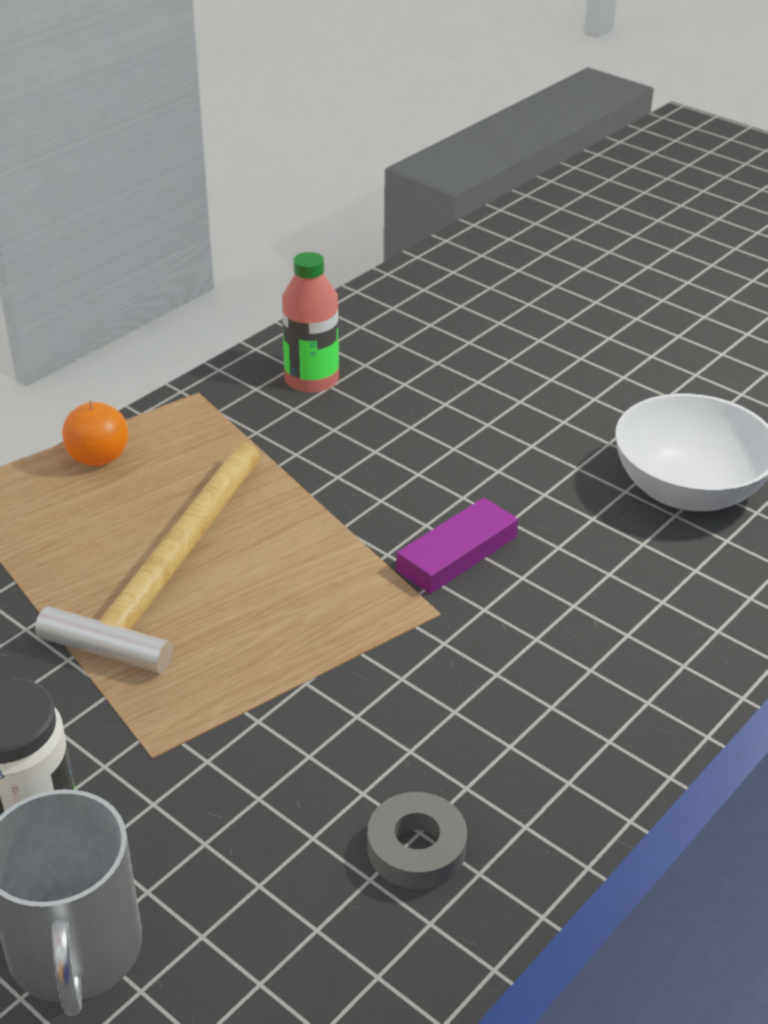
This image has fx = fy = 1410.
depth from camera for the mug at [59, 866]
The mug at [59, 866] sits about 3.1 ft away.

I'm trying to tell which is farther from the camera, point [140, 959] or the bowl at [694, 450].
That's the bowl at [694, 450].

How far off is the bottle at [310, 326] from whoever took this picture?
I'd estimate 4.6 ft.

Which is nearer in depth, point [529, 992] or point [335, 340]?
I'd say point [529, 992].

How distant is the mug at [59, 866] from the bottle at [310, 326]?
2.1 ft or so.

